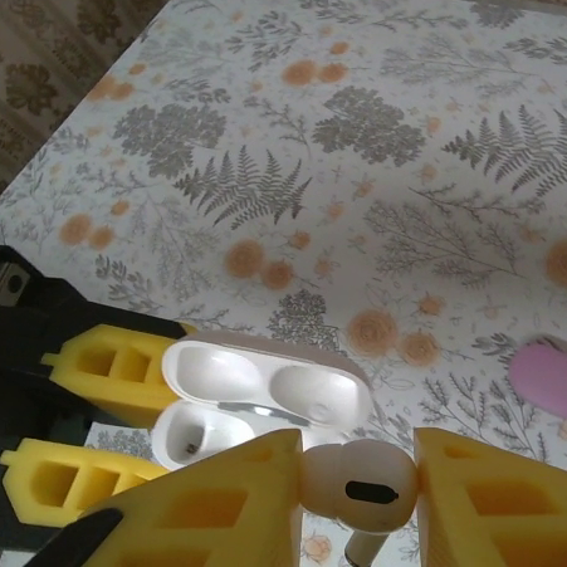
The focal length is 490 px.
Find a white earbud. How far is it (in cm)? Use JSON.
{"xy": [355, 473], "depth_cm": 8.0}
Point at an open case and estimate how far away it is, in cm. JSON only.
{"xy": [262, 397], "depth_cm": 13.7}
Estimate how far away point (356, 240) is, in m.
0.450
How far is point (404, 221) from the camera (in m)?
0.447
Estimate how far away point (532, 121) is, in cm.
46.3
